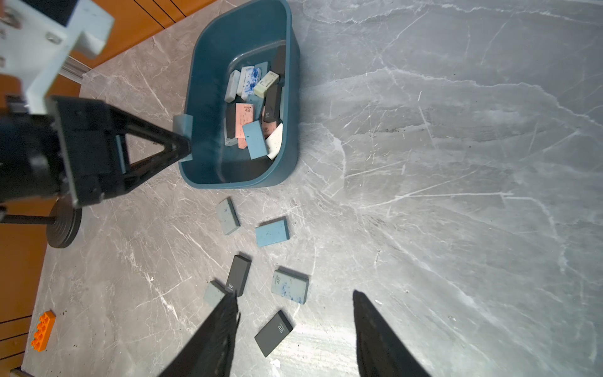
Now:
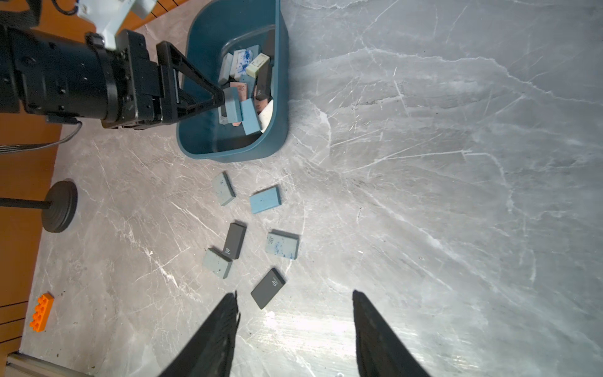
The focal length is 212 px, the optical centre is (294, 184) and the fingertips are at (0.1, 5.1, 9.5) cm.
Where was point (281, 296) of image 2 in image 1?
[288, 344]
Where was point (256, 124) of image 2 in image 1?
[263, 149]
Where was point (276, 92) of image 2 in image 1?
[286, 117]
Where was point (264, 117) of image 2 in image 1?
[273, 141]
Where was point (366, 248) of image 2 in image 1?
[385, 299]
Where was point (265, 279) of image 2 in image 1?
[271, 323]
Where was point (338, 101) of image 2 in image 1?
[353, 126]
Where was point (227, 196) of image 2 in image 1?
[231, 226]
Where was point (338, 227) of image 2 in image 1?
[353, 271]
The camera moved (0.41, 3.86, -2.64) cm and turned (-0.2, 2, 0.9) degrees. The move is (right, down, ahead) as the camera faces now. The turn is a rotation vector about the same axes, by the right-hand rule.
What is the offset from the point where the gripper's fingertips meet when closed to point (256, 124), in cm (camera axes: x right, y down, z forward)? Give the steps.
Same point in image 1: (263, 149)
Lens distortion: small, but non-square pixels can throw off triangulation
Depth ≈ 31.0 cm
Right of the camera ≈ -5.6 cm
Down from the camera ≈ -8.1 cm
From the fingertips = (right, down, depth) - fingertips = (-5.6, -8.1, 31.0) - (0.1, 5.1, 9.5) = (-5.7, -13.2, 21.5) cm
Between the fingers? no
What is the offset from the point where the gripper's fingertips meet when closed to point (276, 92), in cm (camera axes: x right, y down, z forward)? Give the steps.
Same point in image 1: (286, 117)
Lens distortion: small
With the camera's turn undone = (286, 117) rotated by (0.2, -2, -0.9) degrees = (278, 116)
Disparity in y = 116 - 92 = 24 px
Pixels from centre = 116 - 184 = -68 px
Depth = (focal length × move down - pixels from centre × move ahead) / disparity = (212 × 3.86 - (-68) × (-2.64)) / 24 = (818.32 - 179.52) / 24 = 638.8 / 24 = 26.6 cm
Right of the camera ≈ -2.2 cm
Down from the camera ≈ -10.8 cm
From the fingertips = (right, down, depth) - fingertips = (-2.2, -10.8, 26.6) - (0.1, 5.1, 9.5) = (-2.3, -15.9, 17.1) cm
Between the fingers? no
